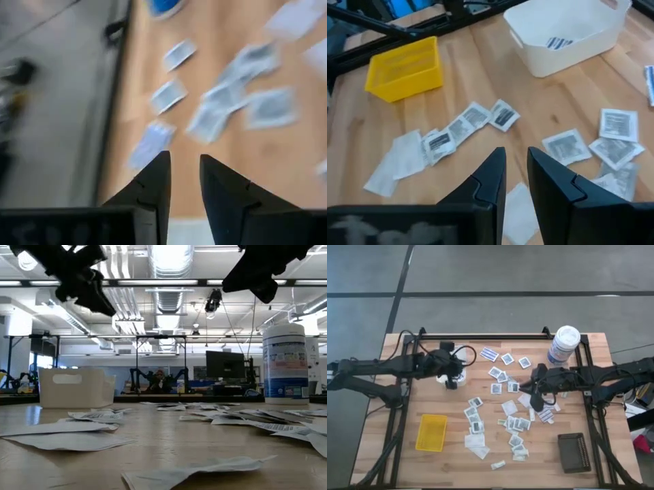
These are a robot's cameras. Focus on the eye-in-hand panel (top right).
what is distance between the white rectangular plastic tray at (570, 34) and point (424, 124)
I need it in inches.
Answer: About 13.8 inches.
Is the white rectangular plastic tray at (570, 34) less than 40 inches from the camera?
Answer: Yes.
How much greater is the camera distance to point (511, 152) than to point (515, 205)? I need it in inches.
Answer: 1.8 inches, approximately.
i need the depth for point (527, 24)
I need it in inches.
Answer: The depth is 18.1 inches.
